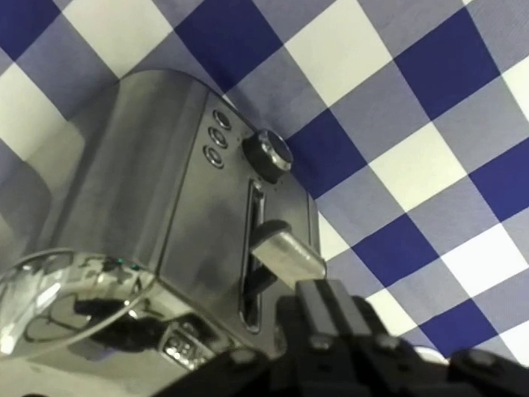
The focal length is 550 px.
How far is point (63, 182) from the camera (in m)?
0.22
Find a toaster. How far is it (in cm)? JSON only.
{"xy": [129, 262], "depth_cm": 17.0}
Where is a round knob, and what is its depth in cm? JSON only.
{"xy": [268, 153], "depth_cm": 26.4}
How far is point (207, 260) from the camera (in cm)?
19.7
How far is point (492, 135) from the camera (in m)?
0.31
